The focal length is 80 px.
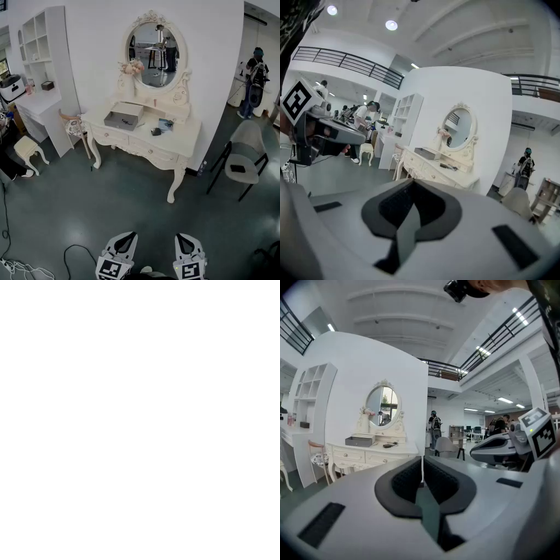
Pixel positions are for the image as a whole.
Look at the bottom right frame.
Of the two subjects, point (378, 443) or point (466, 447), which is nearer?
point (378, 443)

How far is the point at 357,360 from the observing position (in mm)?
1024

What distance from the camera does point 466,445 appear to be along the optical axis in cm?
431.1

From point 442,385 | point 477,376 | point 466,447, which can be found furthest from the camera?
point 466,447

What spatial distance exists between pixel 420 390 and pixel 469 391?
9.730ft

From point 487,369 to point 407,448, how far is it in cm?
271.4

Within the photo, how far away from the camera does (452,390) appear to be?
2909 millimetres

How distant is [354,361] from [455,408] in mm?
4476

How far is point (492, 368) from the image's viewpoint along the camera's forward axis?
147.6 cm

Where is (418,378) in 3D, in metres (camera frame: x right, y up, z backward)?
(-0.032, 0.649, -1.192)

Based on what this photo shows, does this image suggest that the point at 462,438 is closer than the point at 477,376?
No

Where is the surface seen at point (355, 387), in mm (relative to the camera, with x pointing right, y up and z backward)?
(-979, 492, -1012)

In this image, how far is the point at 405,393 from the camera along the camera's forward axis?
1.138 meters

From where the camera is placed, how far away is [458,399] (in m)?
4.301

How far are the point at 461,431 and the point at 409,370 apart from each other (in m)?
4.213

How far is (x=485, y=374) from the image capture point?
5.796 feet

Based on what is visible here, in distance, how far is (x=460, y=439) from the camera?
4.224 meters
